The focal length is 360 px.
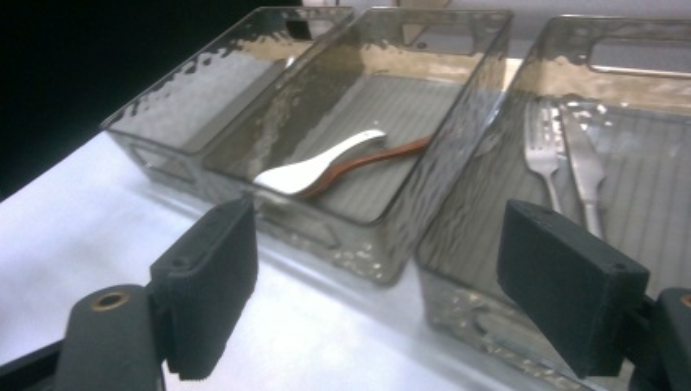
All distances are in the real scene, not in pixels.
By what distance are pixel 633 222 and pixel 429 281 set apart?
0.17 metres

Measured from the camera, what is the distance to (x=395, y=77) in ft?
1.38

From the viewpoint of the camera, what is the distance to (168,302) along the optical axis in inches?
2.54

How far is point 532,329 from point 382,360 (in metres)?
0.10

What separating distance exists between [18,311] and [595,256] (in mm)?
426

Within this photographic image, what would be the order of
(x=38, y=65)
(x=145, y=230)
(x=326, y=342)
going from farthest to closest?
1. (x=38, y=65)
2. (x=145, y=230)
3. (x=326, y=342)

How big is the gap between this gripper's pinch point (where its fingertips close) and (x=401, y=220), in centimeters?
11.1

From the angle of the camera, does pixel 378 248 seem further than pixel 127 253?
No

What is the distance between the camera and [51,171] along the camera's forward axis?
45.7cm

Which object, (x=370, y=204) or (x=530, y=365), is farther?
(x=370, y=204)

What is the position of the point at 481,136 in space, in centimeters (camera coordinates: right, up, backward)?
(8.4, 3.7, -21.9)

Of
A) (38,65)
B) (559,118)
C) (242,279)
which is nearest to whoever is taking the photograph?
(242,279)

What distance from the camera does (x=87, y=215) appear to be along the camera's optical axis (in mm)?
380

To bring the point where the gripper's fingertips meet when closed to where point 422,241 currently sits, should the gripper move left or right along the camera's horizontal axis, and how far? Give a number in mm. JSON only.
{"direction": "right", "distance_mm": 30}

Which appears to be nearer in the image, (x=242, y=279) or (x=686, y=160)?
(x=242, y=279)

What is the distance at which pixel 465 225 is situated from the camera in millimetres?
244

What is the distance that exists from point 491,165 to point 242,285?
22.4cm

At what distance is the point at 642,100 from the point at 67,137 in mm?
712

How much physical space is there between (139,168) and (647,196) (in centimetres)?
46.1

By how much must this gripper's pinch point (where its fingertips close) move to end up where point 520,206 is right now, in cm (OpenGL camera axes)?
(3.6, 0.4, 2.2)

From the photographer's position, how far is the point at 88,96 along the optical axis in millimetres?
543

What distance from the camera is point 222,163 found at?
0.29 meters

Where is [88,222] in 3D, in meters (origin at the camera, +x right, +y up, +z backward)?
(-0.272, -0.028, -0.373)

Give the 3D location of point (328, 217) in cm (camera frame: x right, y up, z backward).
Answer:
(-1.0, -1.3, -20.6)

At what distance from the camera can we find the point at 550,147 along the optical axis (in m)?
0.29

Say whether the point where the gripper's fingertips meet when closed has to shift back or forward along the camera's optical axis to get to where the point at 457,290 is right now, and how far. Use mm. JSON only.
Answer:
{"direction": "forward", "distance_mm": 52}

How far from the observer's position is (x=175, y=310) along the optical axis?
65mm
